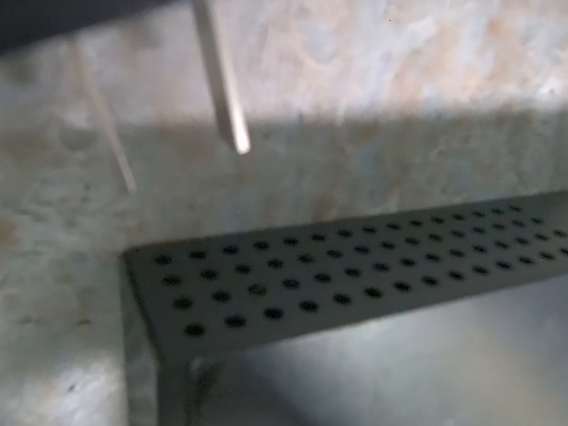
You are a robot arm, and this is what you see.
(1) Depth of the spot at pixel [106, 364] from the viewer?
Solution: 72 mm.
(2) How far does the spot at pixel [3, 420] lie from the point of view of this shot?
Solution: 67 mm.
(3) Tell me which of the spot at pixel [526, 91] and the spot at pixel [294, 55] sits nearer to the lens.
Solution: The spot at pixel [294, 55].
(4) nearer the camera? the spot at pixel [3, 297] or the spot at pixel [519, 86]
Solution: The spot at pixel [3, 297].
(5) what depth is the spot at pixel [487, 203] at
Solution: 96 mm.
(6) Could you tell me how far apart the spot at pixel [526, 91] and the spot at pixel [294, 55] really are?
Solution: 48 mm.
